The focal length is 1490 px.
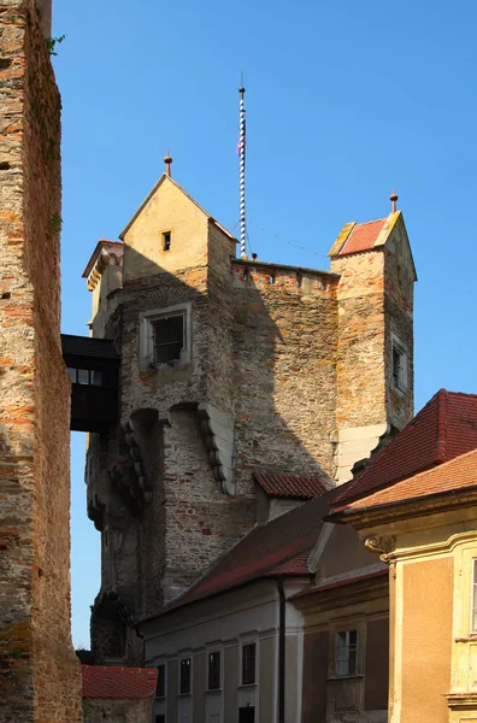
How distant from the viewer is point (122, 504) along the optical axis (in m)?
36.6

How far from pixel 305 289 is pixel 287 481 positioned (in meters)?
5.11

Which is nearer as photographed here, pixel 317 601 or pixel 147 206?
pixel 317 601

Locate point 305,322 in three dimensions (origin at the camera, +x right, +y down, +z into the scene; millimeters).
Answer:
(1665, -975, 37125)

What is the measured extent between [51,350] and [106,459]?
2091 cm

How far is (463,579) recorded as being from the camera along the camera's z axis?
17000 mm

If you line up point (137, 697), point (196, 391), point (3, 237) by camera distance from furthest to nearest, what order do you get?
point (196, 391), point (137, 697), point (3, 237)

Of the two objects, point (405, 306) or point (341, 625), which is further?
point (405, 306)

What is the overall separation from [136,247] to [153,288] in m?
1.41

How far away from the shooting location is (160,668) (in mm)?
32281

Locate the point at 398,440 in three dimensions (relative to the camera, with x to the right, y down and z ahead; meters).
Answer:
(2.40, 1.19, 22.39)

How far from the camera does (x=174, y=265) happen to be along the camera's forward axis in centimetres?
3609

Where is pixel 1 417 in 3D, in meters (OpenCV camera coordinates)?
(-2.34, 0.55, 14.71)

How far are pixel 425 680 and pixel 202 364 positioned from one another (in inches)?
710

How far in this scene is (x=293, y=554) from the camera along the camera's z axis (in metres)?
27.5

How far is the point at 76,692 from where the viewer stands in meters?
16.1

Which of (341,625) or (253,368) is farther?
(253,368)

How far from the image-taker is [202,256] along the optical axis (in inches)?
1407

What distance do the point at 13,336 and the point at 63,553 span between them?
2827mm

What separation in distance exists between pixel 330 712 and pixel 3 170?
11.8 metres

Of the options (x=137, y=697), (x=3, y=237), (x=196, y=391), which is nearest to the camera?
(x=3, y=237)

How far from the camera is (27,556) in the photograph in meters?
14.3

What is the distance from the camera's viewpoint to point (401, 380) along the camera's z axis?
121ft
